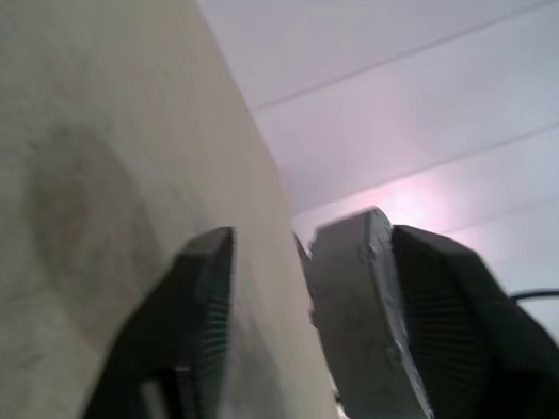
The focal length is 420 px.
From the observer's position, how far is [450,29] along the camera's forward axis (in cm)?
75.8

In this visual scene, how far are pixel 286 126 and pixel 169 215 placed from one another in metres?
0.616

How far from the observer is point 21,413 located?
114 millimetres

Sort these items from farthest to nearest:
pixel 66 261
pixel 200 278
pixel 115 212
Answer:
pixel 115 212
pixel 66 261
pixel 200 278

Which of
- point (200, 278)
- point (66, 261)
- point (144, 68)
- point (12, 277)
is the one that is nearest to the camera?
point (200, 278)

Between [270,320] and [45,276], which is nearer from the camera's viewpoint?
[45,276]

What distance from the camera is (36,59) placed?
179mm

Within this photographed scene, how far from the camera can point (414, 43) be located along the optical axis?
2.520 feet

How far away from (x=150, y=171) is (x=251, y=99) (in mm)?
564

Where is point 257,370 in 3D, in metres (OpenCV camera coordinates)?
(-0.018, 0.132, 0.345)

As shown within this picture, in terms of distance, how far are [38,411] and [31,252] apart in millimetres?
50

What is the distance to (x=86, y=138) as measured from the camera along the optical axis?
0.200 m

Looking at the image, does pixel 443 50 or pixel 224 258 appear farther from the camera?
pixel 443 50

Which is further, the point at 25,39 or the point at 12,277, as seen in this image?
the point at 25,39

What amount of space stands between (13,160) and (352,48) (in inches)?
27.86

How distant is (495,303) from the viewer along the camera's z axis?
69 millimetres

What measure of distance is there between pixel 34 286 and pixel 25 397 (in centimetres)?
3.4

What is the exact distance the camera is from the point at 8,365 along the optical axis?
11.5 cm

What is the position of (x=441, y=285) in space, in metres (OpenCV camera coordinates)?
(0.029, 0.014, 0.077)

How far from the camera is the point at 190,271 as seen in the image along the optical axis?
78 mm

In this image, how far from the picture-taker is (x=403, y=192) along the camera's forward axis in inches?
41.17

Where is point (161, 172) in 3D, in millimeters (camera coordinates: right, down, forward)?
(-79, -25, 280)

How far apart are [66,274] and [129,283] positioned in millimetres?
45
